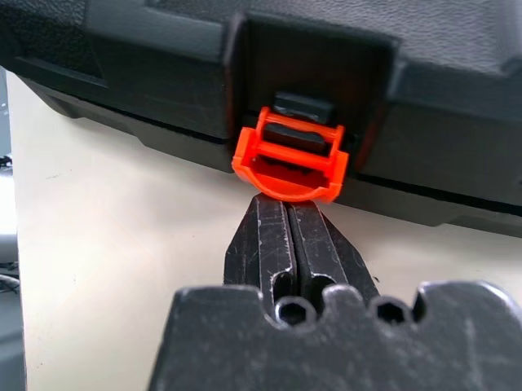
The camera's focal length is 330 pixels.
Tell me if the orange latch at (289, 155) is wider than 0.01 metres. Yep
